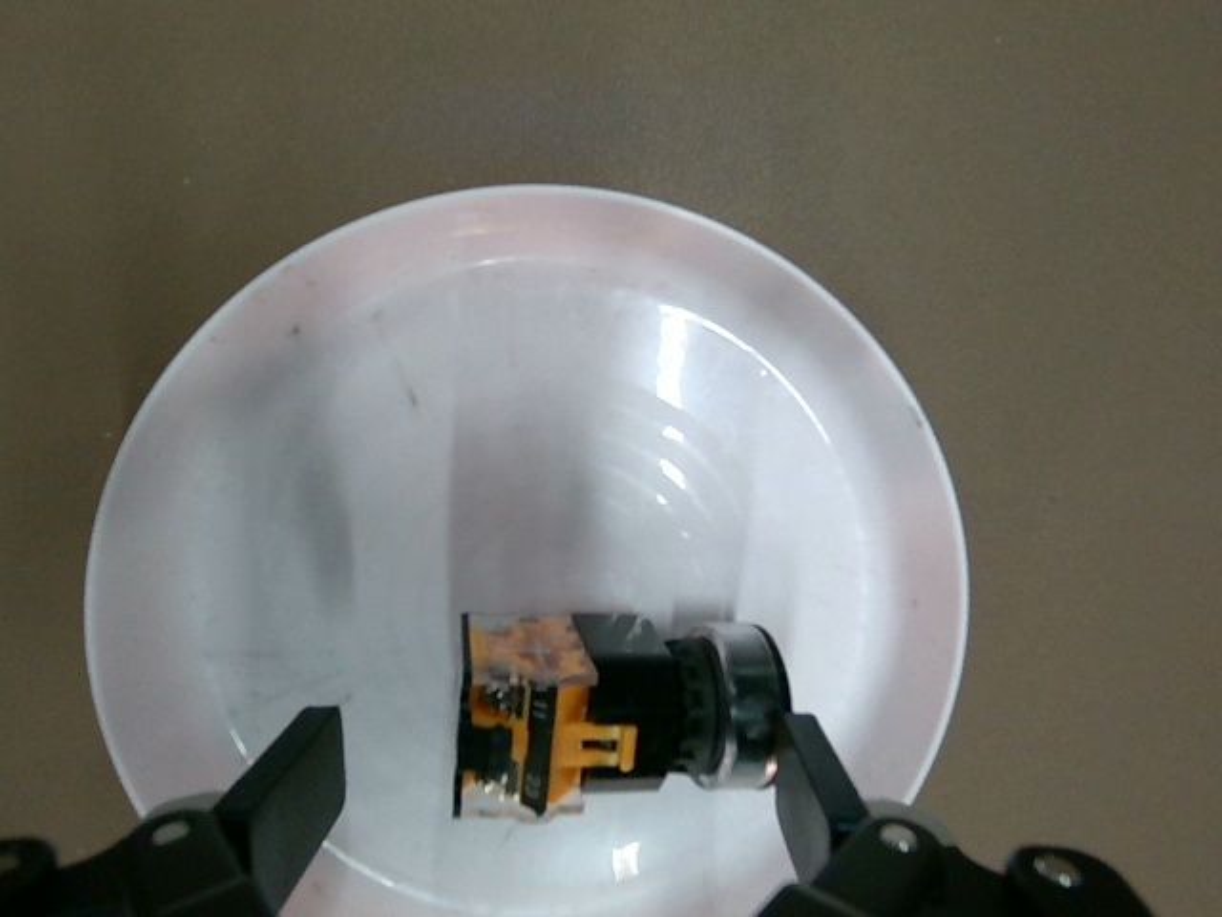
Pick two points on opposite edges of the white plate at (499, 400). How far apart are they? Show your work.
True size ≈ 18.0 cm
Edges: (90, 553), (962, 549)
Size in pixels = √((962 − 90)² + (553 − 549)²) = 872 px
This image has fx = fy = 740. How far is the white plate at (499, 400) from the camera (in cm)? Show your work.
Depth = focal length × true size / size in pixels = 740 × 18.0 / 872 = 15.3 cm
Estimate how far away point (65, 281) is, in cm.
15.5
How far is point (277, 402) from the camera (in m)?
0.156
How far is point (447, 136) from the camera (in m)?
0.157
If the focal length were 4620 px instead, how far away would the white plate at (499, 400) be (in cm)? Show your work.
Depth = focal length × true size / size in pixels = 4620 × 18.0 / 872 = 95.4 cm
